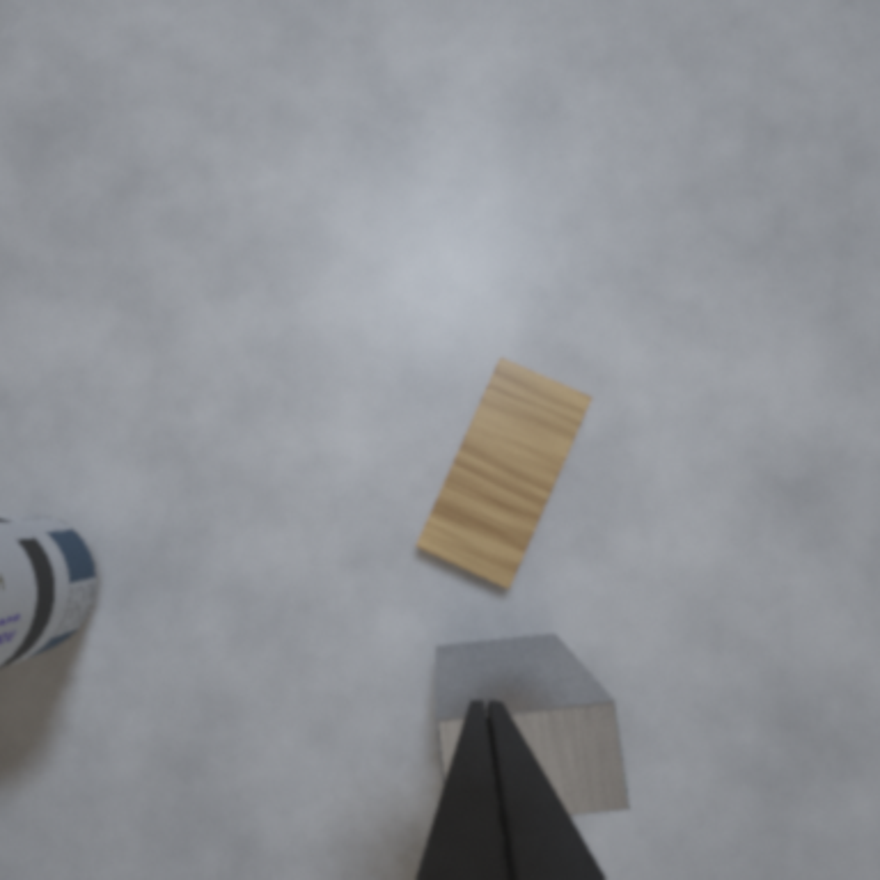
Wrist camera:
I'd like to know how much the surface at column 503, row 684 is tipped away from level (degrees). 90°.
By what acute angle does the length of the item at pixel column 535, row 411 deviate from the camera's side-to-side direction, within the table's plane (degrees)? 66°.
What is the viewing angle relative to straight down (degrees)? 6°.
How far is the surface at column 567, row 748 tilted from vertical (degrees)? 90°.
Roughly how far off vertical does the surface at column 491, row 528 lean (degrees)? 90°.
